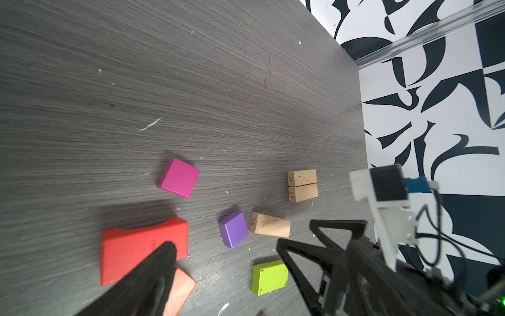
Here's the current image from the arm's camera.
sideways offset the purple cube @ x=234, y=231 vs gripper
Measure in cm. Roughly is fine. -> It comes to 3 centimeters left.
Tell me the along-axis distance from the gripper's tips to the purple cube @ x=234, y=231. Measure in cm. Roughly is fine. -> 9 centimeters forward.
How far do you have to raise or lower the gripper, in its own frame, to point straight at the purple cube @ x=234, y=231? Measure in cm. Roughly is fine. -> In the end effector's frame, the vertical correction needed to align with the purple cube @ x=234, y=231 is 9 centimeters down.
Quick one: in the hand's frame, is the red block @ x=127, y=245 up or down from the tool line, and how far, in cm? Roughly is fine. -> The up/down offset of the red block @ x=127, y=245 from the tool axis, in the gripper frame, is 3 centimeters down.
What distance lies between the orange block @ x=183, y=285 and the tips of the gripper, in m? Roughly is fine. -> Estimated at 0.13 meters.
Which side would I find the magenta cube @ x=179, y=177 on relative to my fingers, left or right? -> Left, judging by the image.
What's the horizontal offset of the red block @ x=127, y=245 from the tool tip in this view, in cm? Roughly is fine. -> 10 centimeters left to line up with the red block @ x=127, y=245.
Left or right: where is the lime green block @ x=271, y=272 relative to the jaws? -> My answer: right.
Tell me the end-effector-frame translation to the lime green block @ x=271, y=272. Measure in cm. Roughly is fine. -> Measured from the fingertips in gripper coordinates, the lime green block @ x=271, y=272 lies 2 centimeters right, 17 centimeters down and 9 centimeters forward.
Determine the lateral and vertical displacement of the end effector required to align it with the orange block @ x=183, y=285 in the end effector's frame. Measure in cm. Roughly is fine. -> To center the orange block @ x=183, y=285 on the tool axis, the gripper moves 7 centimeters left and 10 centimeters down.
